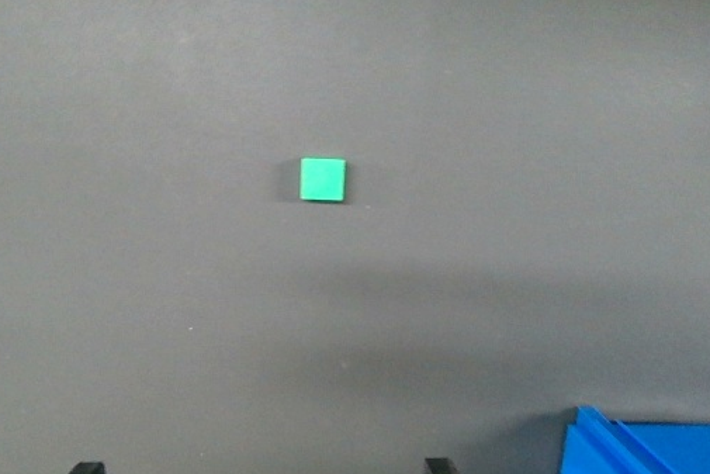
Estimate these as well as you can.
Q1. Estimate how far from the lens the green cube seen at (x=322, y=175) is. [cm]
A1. 47.9 centimeters

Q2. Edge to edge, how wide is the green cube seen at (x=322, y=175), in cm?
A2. 3.8 centimeters

